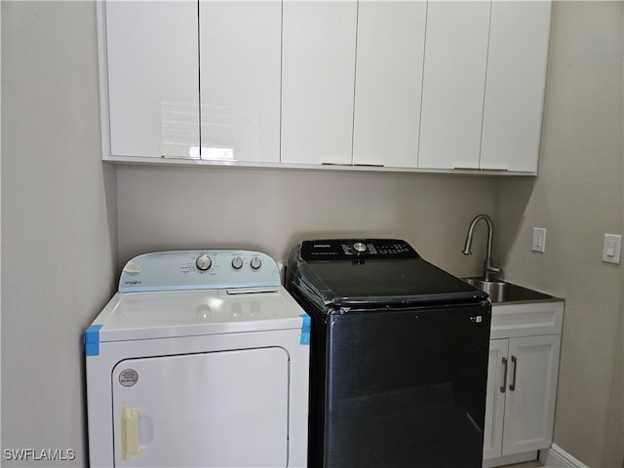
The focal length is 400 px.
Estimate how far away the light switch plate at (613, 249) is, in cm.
177.1
